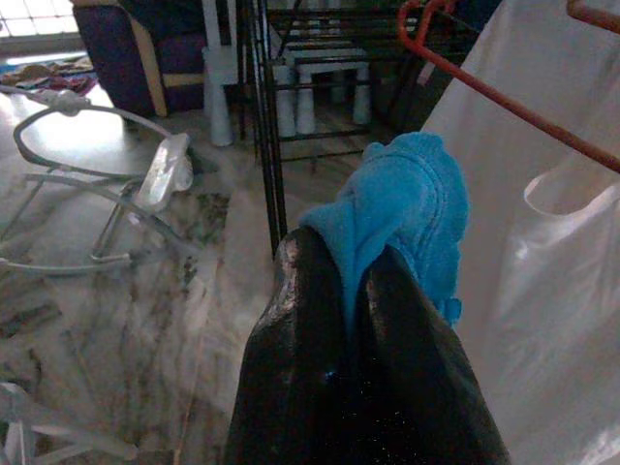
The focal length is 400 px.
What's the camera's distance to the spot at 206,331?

85.1 centimetres

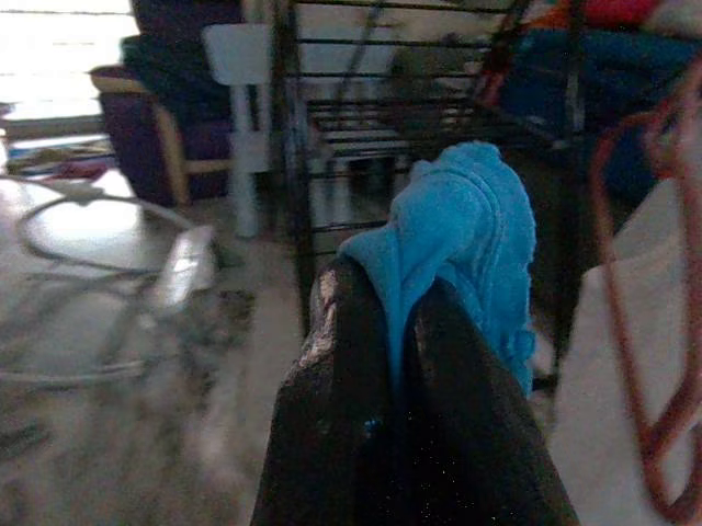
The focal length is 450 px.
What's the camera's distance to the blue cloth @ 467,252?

9.5 centimetres

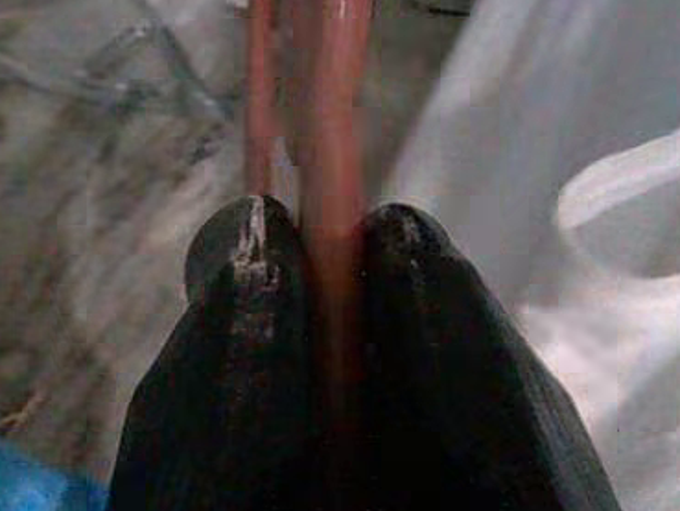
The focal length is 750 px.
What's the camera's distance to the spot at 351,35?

7.8 centimetres

